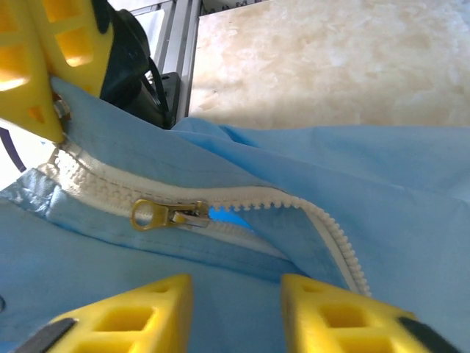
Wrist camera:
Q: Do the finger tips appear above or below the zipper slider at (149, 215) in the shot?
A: In the shot, the finger tips are below the zipper slider at (149, 215).
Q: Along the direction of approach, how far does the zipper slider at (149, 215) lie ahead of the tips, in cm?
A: Approx. 1.3 cm.
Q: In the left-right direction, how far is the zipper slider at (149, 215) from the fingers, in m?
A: Best guess: 0.029 m left.
